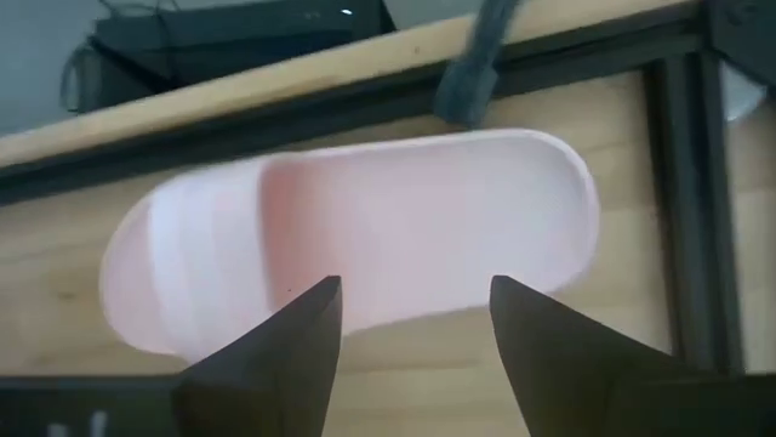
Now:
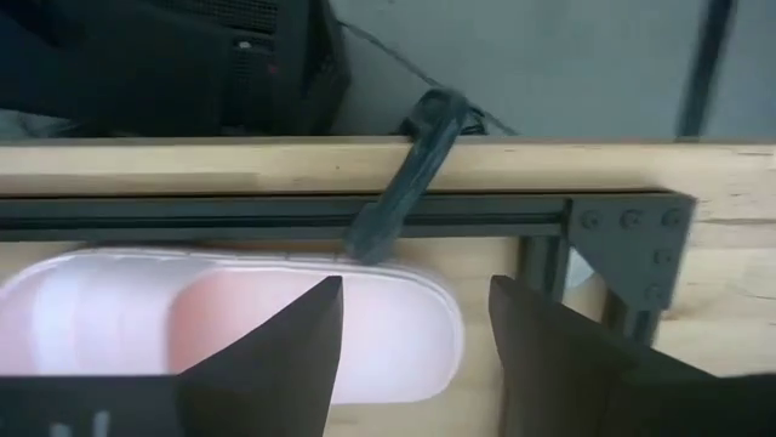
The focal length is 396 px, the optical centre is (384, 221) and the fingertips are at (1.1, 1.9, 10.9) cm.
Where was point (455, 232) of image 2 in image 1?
[561, 76]
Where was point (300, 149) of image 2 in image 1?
[378, 42]
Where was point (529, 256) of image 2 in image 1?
[663, 92]
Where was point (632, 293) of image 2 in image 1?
out of view
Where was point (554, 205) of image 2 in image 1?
[684, 10]
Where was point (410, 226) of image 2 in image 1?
[505, 75]
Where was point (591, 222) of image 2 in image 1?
[743, 12]
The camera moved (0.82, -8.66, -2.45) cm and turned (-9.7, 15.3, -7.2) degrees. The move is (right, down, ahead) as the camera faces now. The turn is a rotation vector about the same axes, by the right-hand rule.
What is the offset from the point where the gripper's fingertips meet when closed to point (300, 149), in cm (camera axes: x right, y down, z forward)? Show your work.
Same point in image 1: (378, 42)
Lens distortion: small
With the camera's turn undone = (378, 42) rotated by (9.7, -15.3, 7.2) degrees = (294, -61)
Disparity in y = -61 - 149 = -210 px
Pixels from centre = -61 - 221 = -282 px
Depth = (focal length * move down - pixels from centre * move ahead) / disparity = (396 * (-8.66) - (-282) * (-2.45)) / (-210) = (-3429.36 - 690.9) / (-210) = -4120.26 / (-210) = 19.6 cm
Right of the camera = (x - centre x) * depth / focal length = (300 - 384) * 19.6 / 396 = -4.2 cm
Down from the camera = (y - centre y) * depth / focal length = (149 - 221) * 19.6 / 396 = -3.6 cm
Offset = (right, down, depth) - fingertips = (-4.2, -3.6, 19.6) - (1.1, 1.9, 10.9) = (-5.3, -5.5, 8.7) cm
Between the fingers? no
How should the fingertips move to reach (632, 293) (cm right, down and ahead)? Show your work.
Same point in image 1: out of view, so can't triangulate
Depth: about 21.6 cm
Right of the camera: about 13.7 cm
Down from the camera: about 4.0 cm
Offset = (right, down, depth) - fingertips = (13.7, 4.0, 21.6) - (1.1, 1.9, 10.9) = (12.6, 2.1, 10.7) cm
Between the fingers? no
